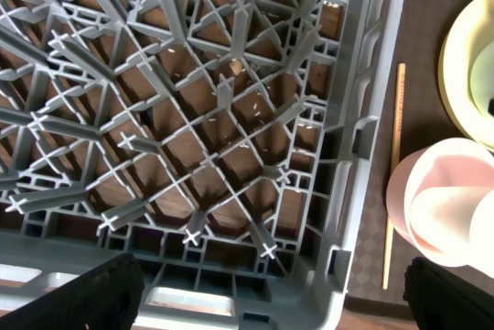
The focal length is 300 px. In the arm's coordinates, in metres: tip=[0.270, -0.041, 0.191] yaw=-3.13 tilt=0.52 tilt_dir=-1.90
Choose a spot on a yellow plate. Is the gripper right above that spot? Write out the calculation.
Yellow plate: pixel (488, 16)
Spot straight below the gripper: (234, 205)
Offset right in the image ≈ 0.275 m
Offset up in the image ≈ 0.208 m
Image right, in the arm's axes = (cos(yaw), sin(yaw)) = (cos(-3.13), sin(-3.13)) = (-1.000, -0.012)
Image up, in the arm's axes = (-sin(yaw), cos(yaw)) = (0.012, -1.000)
Move = offset right × image right + offset up × image up = 0.275 × (-1.000, -0.012) + 0.208 × (0.012, -1.000) = (-0.273, -0.211) m
Goal = tip + move = (0.270, -0.041) + (-0.273, -0.211) = (-0.003, -0.252) m
Length of the move = √((-0.273)² + (-0.211)²) = 0.345 m
Lined up (within 0.02 m)? 0.345 ≥ 0.02, so no
